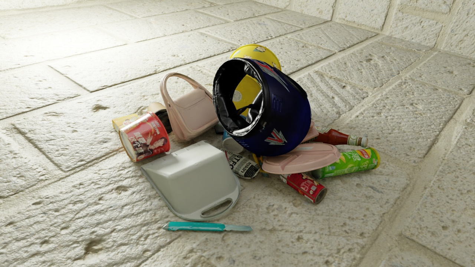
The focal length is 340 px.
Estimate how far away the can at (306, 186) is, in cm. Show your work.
Opposite edges: (281, 174), (320, 202)
Real size parallel to the image plane ≈ 13.5 cm
Size in pixels = √((320 − 281)² + (202 − 174)²) = 48 px
Distance = focal length × real size / size in pixels = 340 × 13.5 / 48 = 95.6 cm
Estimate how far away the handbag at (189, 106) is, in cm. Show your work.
Opposite edges: (173, 72), (194, 138)
Real size parallel to the image plane ≈ 23.4 cm
Size in pixels = √((194 − 173)² + (138 − 72)²) = 69 px
Distance = focal length × real size / size in pixels = 340 × 23.4 / 69 = 115.3 cm
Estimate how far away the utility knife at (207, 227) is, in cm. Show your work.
Opposite edges: (163, 226), (251, 227)
Real size parallel to the image plane ≈ 21.3 cm
Size in pixels = √((251 − 163)² + (227 − 226)²) = 88 px
Distance = focal length × real size / size in pixels = 340 × 21.3 / 88 = 82.3 cm
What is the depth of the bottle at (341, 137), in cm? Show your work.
Opposite edges: (311, 139), (367, 146)
Real size parallel to the image plane ≈ 18.9 cm
Size in pixels = √((367 − 311)² + (146 − 139)²) = 56 px
Distance = focal length × real size / size in pixels = 340 × 18.9 / 56 = 114.7 cm
